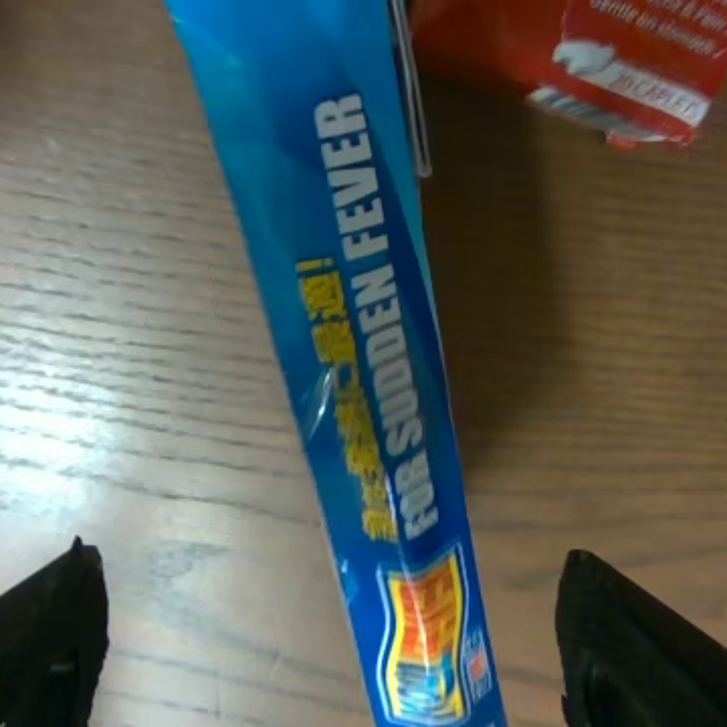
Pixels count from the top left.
Query: Homework: given the wrist camera view, must the robot's hand move up or down to point directly at the packet near <289, 57>?
Options: down | up
Result: up
Query: Say the depth of the packet near <289, 57>.
Options: 2.8 inches | 1.4 inches
Result: 2.8 inches
